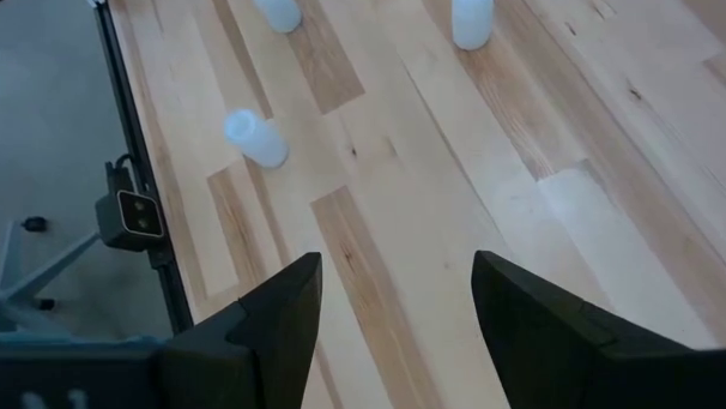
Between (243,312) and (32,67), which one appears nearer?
(243,312)

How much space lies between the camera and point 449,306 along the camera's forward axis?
0.300 meters

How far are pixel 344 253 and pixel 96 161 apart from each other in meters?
1.483

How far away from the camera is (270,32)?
16.15 inches

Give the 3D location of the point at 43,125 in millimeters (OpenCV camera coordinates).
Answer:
(-1295, -321, 1546)

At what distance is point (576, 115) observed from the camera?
0.312 meters

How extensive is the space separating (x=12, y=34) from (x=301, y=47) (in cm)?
212.4

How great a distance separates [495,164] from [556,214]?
6.0 cm

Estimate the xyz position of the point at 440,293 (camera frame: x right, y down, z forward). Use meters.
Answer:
(0.061, 0.070, 0.305)

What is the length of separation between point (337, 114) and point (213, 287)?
196 mm

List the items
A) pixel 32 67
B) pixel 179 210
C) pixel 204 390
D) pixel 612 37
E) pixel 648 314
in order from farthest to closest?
pixel 32 67
pixel 179 210
pixel 612 37
pixel 648 314
pixel 204 390

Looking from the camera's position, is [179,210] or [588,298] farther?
[179,210]

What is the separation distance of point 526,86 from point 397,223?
16.0cm

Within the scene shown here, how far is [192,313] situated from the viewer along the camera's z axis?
13.86 inches

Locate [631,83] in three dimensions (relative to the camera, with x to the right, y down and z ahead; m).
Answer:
(0.215, -0.097, 0.308)

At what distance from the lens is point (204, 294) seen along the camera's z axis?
354 mm

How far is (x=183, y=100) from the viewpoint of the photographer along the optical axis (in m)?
0.417

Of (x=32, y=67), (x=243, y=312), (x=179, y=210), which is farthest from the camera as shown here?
(x=32, y=67)

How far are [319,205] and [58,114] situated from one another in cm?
172.4

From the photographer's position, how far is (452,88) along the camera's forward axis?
13.54 inches

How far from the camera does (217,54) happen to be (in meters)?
0.421

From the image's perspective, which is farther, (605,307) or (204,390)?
(605,307)

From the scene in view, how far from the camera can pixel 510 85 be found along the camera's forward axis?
33.1 centimetres
